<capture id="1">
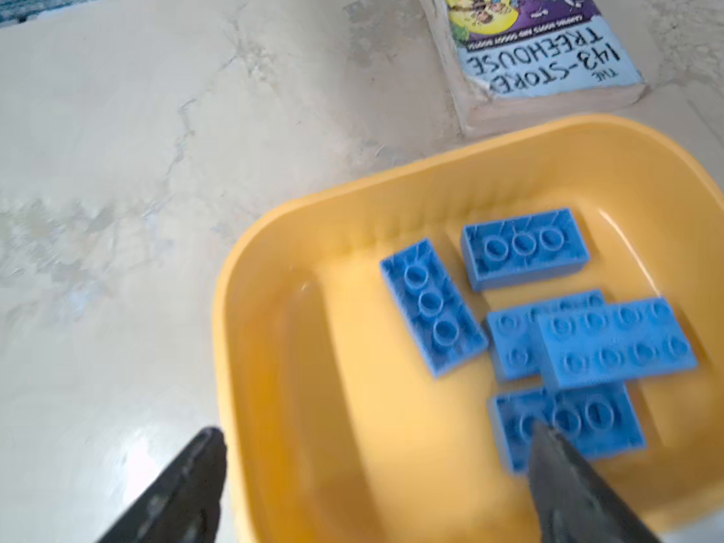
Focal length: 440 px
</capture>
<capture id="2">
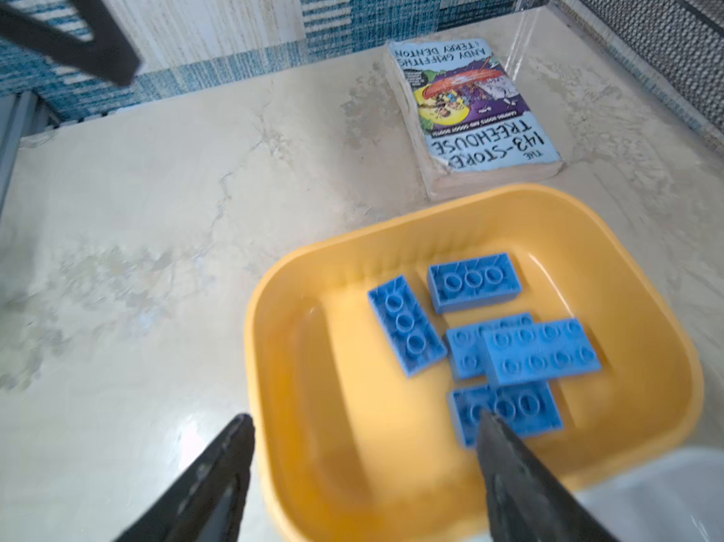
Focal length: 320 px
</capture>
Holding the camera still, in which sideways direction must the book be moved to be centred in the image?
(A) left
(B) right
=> A
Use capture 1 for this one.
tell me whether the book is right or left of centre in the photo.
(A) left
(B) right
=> B
